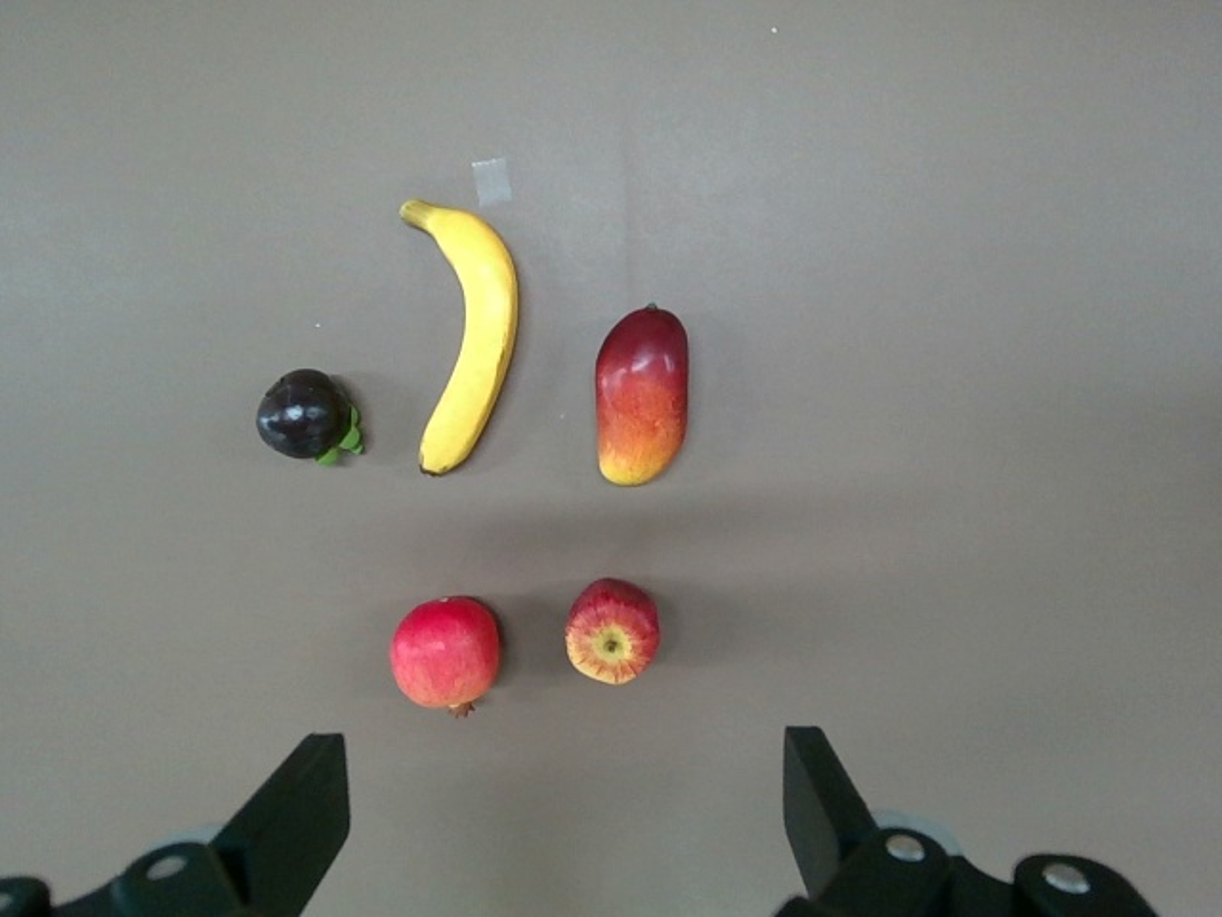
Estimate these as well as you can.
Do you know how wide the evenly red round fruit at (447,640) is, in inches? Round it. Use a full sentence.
For the evenly red round fruit at (447,640), the width is 3 in.
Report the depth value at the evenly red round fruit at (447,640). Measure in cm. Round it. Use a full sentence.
The estimated depth of the evenly red round fruit at (447,640) from the camera is 51 cm.
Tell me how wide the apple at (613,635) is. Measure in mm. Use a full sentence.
Edge to edge, the apple at (613,635) spans 65 mm.
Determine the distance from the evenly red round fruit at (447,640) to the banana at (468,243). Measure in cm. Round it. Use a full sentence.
The actual distance between the evenly red round fruit at (447,640) and the banana at (468,243) is close to 27 cm.
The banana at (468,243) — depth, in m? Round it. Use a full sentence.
In camera coordinates, the banana at (468,243) has a depth of 0.50 m.
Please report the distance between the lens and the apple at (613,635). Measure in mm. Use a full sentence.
The apple at (613,635) lies at roughly 509 mm from the camera.
